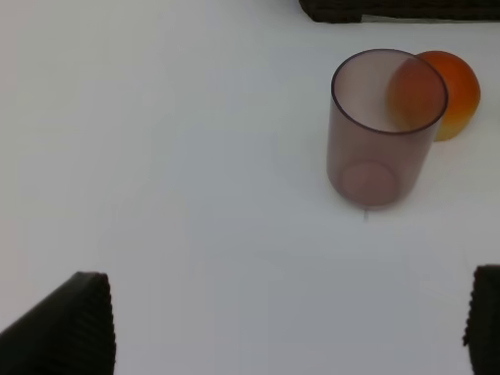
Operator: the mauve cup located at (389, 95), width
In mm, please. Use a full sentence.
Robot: The width across the mauve cup located at (389, 95) works out to 65 millimeters.
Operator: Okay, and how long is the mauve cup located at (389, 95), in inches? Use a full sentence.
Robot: Tip to tip, the mauve cup located at (389, 95) measures about 4.2 inches.
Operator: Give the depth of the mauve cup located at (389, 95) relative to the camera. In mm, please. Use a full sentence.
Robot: The mauve cup located at (389, 95) appears at a camera distance of 406 millimeters.
